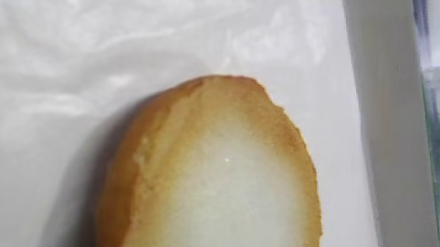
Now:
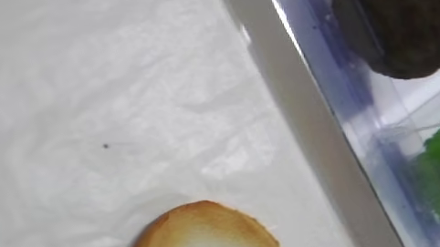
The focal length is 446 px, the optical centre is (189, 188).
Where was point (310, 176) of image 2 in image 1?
[353, 99]
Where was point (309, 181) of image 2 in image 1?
[350, 105]
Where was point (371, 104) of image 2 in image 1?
[422, 34]
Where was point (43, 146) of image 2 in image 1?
out of view
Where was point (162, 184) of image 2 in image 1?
[177, 38]
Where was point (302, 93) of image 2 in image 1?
out of view
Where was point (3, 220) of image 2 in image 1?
out of view
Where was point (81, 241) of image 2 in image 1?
[28, 87]
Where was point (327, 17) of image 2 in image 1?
out of view
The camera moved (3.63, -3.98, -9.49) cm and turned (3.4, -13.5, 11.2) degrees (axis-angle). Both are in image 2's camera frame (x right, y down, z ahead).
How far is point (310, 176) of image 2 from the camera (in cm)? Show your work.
Match in image 1: (353, 99)
Lens distortion: small
With the camera's turn undone = (353, 99) rotated by (-3.4, 13.5, -11.2) degrees = (461, 73)
Shift in x = 461 − 310 = 151 px
Pixels from centre = 461 − 189 = 272 px
Depth = (focal length × move right − pixels from centre × move ahead) / shift = (446 × 3.63 − 272 × (-9.49)) / 151 = (1618.98 − (-2581.28)) / 151 = 4200.26 / 151 = 27.8 cm
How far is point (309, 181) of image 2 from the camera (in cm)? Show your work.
Match in image 1: (350, 105)
Lens distortion: small
With the camera's turn undone = (350, 105) rotated by (-3.4, 13.5, -11.2) degrees = (459, 80)
Shift in x = 459 − 309 = 150 px
Pixels from centre = 459 − 189 = 270 px
Depth = (focal length × move right − pixels from centre × move ahead) / shift = (446 × 3.63 − 270 × (-9.49)) / 150 = (1618.98 − (-2562.3)) / 150 = 4181.28 / 150 = 27.9 cm
